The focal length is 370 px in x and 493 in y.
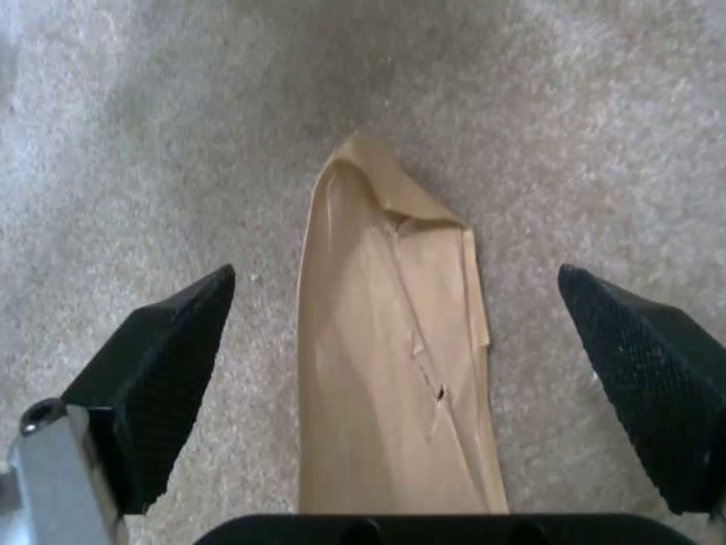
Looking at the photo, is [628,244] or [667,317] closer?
[667,317]

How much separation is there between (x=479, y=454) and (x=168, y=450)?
140mm

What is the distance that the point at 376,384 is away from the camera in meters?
0.197

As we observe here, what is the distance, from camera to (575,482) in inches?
6.59

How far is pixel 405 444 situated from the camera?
0.186 meters

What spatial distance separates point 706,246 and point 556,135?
8.9cm

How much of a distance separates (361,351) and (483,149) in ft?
0.404

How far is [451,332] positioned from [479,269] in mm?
35

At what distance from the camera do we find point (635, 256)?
0.198 m

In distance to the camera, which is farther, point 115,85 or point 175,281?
point 115,85

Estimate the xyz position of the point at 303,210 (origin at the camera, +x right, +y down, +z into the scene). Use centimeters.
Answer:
(-4.0, -3.1, 24.2)

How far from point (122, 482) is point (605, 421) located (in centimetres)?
19.4

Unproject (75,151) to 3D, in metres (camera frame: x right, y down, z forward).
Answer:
(-0.239, -0.075, 0.301)

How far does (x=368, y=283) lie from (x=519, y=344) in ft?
0.277

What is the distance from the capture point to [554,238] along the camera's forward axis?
20.8cm

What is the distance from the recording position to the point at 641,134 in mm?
219

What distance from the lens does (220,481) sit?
7.85 inches

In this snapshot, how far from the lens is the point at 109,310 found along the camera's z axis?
9.74 inches

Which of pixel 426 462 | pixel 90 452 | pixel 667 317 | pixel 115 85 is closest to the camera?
pixel 90 452

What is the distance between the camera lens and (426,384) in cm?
19.0

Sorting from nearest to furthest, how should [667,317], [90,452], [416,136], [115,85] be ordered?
[90,452] < [667,317] < [416,136] < [115,85]

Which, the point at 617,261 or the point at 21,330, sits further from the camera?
the point at 21,330

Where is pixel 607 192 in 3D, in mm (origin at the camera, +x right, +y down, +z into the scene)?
(142, -35, 211)
